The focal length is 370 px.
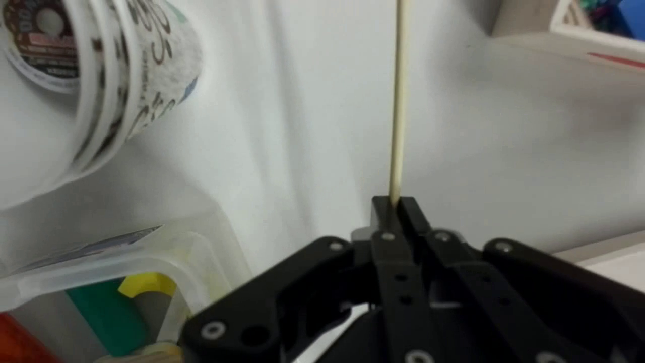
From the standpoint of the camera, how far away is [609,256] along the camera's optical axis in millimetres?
252

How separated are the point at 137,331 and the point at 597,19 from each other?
341mm

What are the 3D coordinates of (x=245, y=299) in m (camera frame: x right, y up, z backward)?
(-0.020, -0.030, -0.095)

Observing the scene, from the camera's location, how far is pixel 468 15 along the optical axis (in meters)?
0.213

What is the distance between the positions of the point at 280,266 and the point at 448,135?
0.539 ft

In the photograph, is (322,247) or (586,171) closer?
(322,247)

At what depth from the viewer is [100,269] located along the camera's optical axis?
0.151 metres

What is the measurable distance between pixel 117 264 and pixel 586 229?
0.284m

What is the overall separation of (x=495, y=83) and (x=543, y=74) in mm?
29

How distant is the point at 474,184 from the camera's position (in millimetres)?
244

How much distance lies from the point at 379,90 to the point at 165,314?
0.213 m

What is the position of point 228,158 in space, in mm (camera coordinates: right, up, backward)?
(-63, 16, -239)

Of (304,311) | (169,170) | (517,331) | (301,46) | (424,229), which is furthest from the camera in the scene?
(169,170)

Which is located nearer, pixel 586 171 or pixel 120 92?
pixel 120 92

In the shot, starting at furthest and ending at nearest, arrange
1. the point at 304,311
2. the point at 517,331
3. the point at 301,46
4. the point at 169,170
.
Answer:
the point at 169,170 → the point at 301,46 → the point at 304,311 → the point at 517,331

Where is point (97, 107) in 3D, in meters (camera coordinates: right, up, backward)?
(-0.062, 0.020, -0.101)

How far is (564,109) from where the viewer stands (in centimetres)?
23.0

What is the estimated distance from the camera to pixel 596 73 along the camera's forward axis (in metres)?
0.223

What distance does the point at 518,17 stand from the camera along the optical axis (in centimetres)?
18.8

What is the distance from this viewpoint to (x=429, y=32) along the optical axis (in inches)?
8.49

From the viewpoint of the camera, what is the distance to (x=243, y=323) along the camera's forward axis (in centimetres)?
8.7

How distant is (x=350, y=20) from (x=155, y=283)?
0.198 meters

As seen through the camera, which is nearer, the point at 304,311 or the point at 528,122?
the point at 304,311
